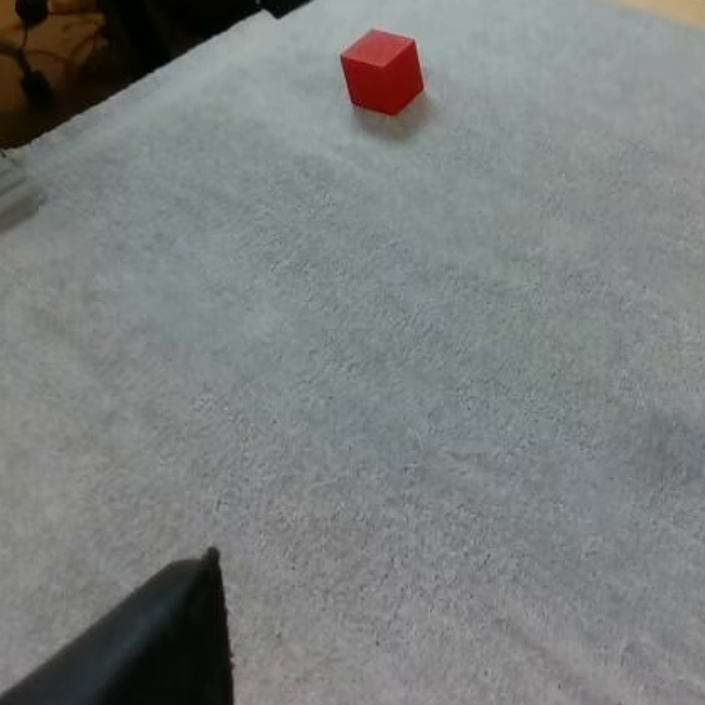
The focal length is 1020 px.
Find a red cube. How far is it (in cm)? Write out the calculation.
Pixel: (382, 69)
Opposite edges: (373, 30), (391, 114)
Span in the image = √((391 − 373)² + (114 − 30)²) = 86 px
True span ≈ 6.1 cm
Depth = focal length × true span ÷ span in the image = 1020 × 6.1 ÷ 86 = 72.3 cm
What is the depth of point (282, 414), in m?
0.55
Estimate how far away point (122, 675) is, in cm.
8.2
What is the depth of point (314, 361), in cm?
57.3
